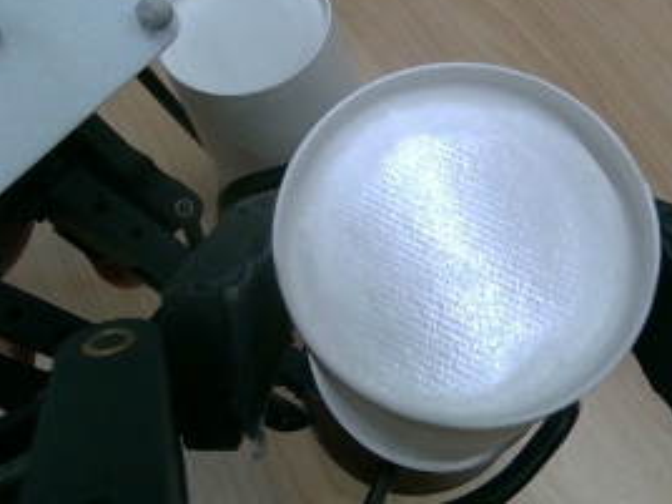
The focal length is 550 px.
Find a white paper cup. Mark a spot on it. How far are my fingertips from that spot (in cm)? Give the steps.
Where the fingertips would meet: pixel (450, 234), depth ≈ 11.2 cm
White paper cup: pixel (254, 58), depth ≈ 16.2 cm
Ahead = object depth − fingertip depth = 16.2 − 11.2 = 5.0 cm
Right of the fingertips ≈ -5.4 cm
Down from the fingertips ≈ -4.9 cm
Total distance = √(ahead² + right² + down²) = √(5.0² + (-5.4)² + (-4.9)²) = 8.8 cm
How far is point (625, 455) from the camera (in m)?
0.25
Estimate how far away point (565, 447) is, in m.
0.25
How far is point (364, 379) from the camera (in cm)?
7.4
